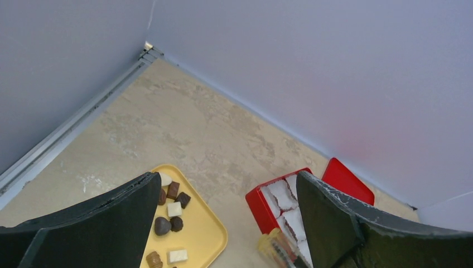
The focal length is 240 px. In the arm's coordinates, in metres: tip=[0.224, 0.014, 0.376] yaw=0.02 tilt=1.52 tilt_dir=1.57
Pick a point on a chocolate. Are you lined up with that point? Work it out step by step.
Chocolate: at (183, 198)
Spot straight below the gripper: below the picture
Gap right in the picture ≈ 0.058 m
Gap up in the picture ≈ 0.141 m
Picture right, in the arm's axes = (cos(yaw), sin(yaw)) = (cos(0.02), sin(0.02)) = (1.000, 0.020)
Picture up, in the arm's axes = (-sin(yaw), cos(yaw)) = (-0.020, 1.000)
Move = gap right × picture right + gap up × picture up = 0.058 × (1.000, 0.020) + 0.141 × (-0.020, 1.000) = (0.055, 0.142) m
Goal = tip + move = (0.224, 0.014) + (0.055, 0.142) = (0.279, 0.156) m
Length of the move = √(0.055² + 0.142²) = 0.152 m
Lined up (within 0.02 m)? 0.152 ≥ 0.02, so no
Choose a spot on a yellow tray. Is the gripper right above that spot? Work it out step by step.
Yellow tray: at (202, 237)
Spot straight below the gripper: below the picture
Gap right in the picture ≈ 0.114 m
Gap up in the picture ≈ 0.076 m
Picture right, in the arm's axes = (cos(yaw), sin(yaw)) = (cos(0.02), sin(0.02)) = (1.000, 0.020)
Picture up, in the arm's axes = (-sin(yaw), cos(yaw)) = (-0.020, 1.000)
Move = gap right × picture right + gap up × picture up = 0.114 × (1.000, 0.020) + 0.076 × (-0.020, 1.000) = (0.112, 0.078) m
Goal = tip + move = (0.224, 0.014) + (0.112, 0.078) = (0.336, 0.092) m
Length of the move = √(0.112² + 0.078²) = 0.136 m
Lined up (within 0.02 m)? 0.136 ≥ 0.02, so no
